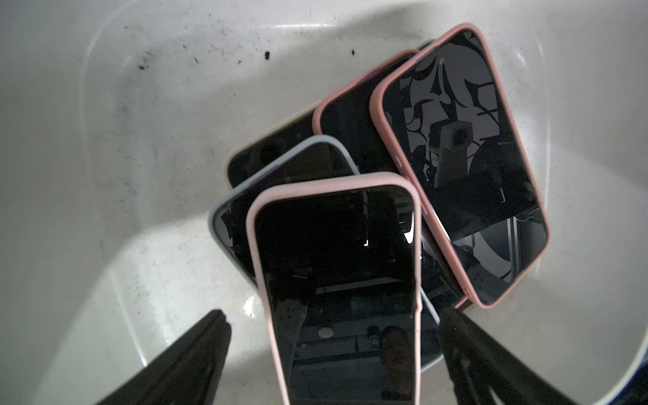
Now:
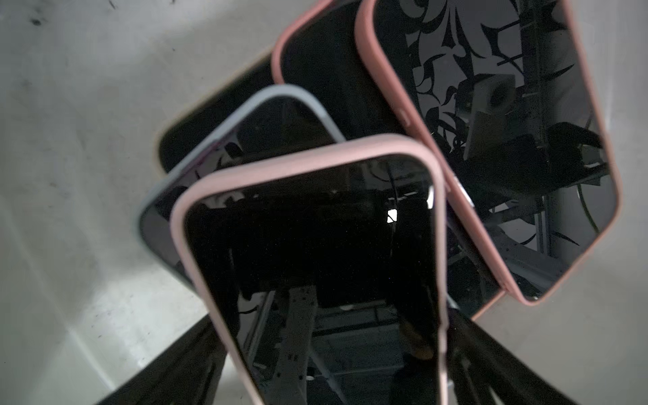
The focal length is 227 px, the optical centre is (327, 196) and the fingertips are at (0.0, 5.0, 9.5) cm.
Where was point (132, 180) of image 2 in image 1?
[186, 186]
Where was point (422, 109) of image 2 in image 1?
[410, 145]
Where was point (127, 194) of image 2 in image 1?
[180, 197]
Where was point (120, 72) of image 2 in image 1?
[193, 106]
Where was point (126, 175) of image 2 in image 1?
[182, 182]
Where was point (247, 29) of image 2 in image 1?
[288, 85]
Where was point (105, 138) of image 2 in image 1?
[172, 153]
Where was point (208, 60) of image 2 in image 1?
[257, 104]
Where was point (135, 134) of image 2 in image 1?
[196, 152]
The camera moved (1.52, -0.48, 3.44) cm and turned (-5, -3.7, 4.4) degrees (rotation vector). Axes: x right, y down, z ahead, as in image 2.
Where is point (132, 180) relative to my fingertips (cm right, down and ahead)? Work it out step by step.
Same point in image 1: (186, 186)
Lens distortion: small
Without the rotation = (186, 186) rotated by (5, 3.7, -4.4) degrees = (204, 177)
Shift in x = 204 − 132 = 72 px
Pixels from centre = 204 − 327 = -123 px
Depth = (focal length × move right − pixels from centre × move ahead) ÷ shift = (227 × 1.52 − (-123) × 3.44) ÷ 72 = (345.04 − (-423.12)) ÷ 72 = 768.16 ÷ 72 = 10.7 cm
Right of the camera = (x − centre x) × depth ÷ focal length = (132 − 327) × 10.7 ÷ 227 = -9.2 cm
Down from the camera = (y − centre y) × depth ÷ focal length = (180 − 196) × 10.7 ÷ 227 = -0.8 cm
Offset = (right, down, depth) − fingertips = (-9.2, -0.8, 10.7) − (0.0, 5.0, 9.5) = (-9.2, -5.8, 1.2) cm
Would the fingertips close on that exact spot? no
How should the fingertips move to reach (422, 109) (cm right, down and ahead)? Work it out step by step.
Same point in image 1: (410, 145)
Lens distortion: small, but non-square pixels can throw off triangulation
Depth ≈ 7.9 cm
Right of the camera = (x − centre x) × depth ÷ focal length = (422 − 327) × 7.9 ÷ 227 = 3.3 cm
Down from the camera = (y − centre y) × depth ÷ focal length = (109 − 196) × 7.9 ÷ 227 = -3.0 cm
Offset = (right, down, depth) − fingertips = (3.3, -3.0, 7.9) − (0.0, 5.0, 9.5) = (3.3, -8.0, -1.6) cm
Would the fingertips close on that exact spot? no
